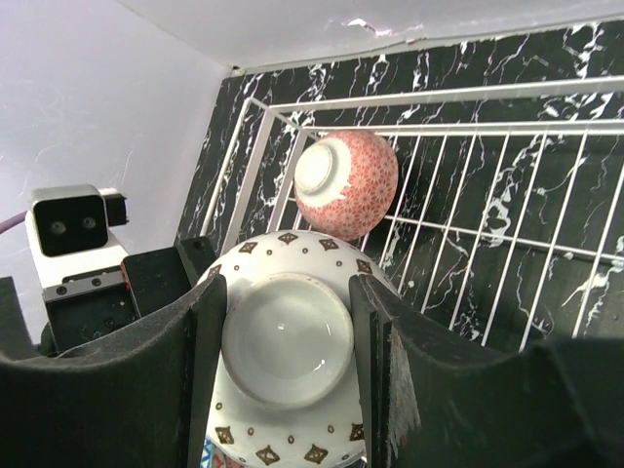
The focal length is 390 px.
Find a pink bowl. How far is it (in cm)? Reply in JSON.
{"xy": [347, 173], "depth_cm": 34.4}
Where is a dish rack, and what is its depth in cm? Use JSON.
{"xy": [597, 129], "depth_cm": 25.7}
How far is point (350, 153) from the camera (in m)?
0.35
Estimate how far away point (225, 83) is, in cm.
72.1
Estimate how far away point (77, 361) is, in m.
0.06
